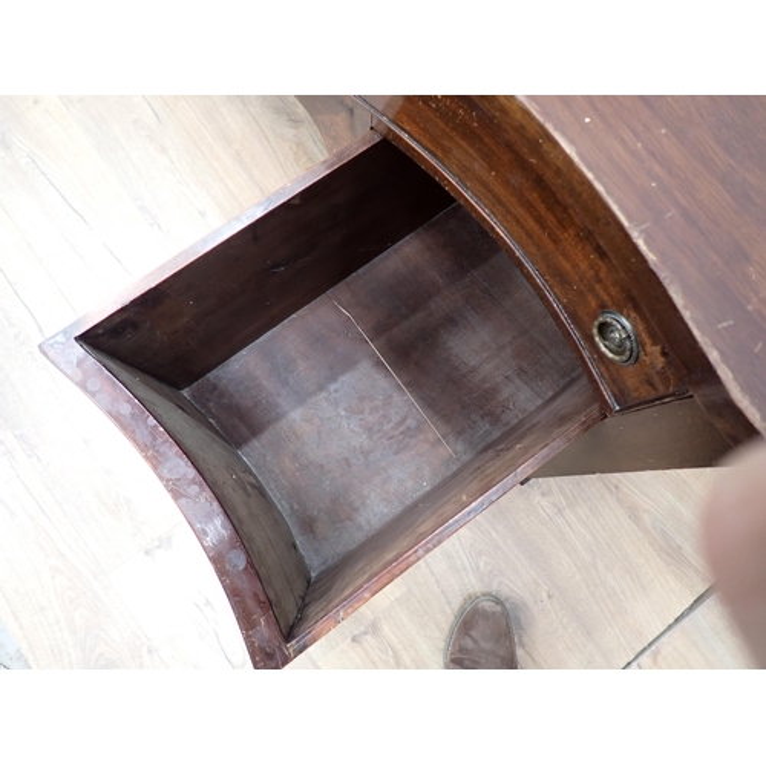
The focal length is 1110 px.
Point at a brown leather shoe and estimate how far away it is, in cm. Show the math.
Pixel: (481, 638)
Opposite edges: (466, 668), (500, 601)
Apparent span = √((500 − 466)² + (668 − 601)²) = 75 px
Actual span ≈ 10.9 cm
Distance = focal length × actual span ÷ apparent span = 1110 × 10.9 ÷ 75 = 161.3 cm
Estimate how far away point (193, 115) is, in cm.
169.3
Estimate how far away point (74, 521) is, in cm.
163.8
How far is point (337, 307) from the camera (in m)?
1.479
